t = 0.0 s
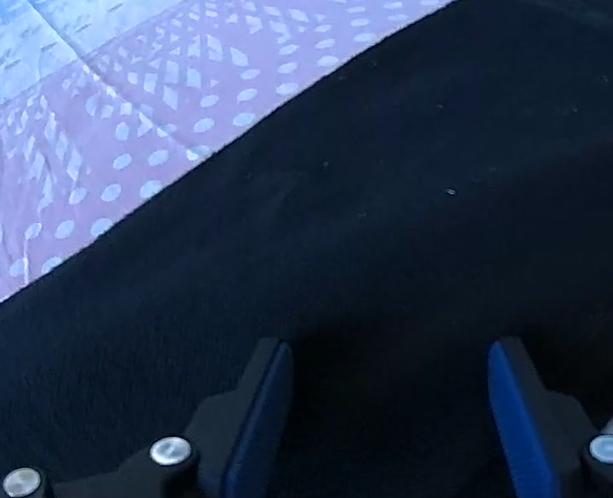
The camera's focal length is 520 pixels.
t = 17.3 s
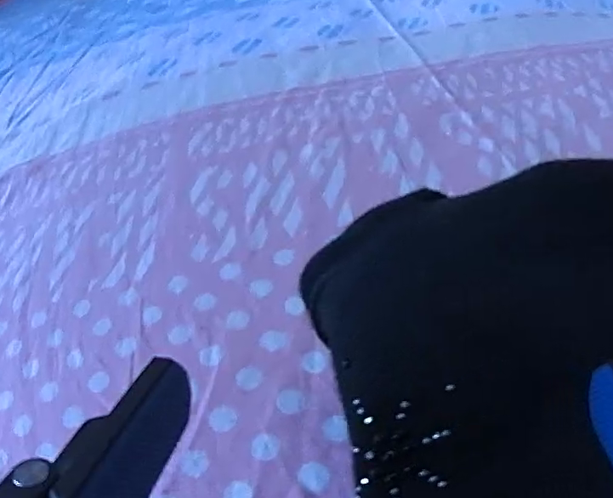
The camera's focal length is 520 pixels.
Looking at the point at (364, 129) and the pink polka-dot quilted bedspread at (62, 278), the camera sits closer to the pink polka-dot quilted bedspread at (62, 278).
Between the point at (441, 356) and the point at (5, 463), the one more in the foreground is the point at (441, 356).
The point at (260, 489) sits 160 mm from the camera.
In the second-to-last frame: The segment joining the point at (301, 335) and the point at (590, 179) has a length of 94 mm.
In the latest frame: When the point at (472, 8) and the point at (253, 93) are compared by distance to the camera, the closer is the point at (253, 93).
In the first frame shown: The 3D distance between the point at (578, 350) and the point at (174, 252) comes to 112 mm.
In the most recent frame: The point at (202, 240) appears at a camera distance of 257 mm.
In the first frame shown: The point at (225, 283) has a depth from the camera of 135 mm.
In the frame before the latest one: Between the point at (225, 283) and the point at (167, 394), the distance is 33 mm.
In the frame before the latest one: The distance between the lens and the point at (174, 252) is 150 mm.
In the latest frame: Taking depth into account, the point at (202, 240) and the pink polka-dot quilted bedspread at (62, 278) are 79 mm apart.
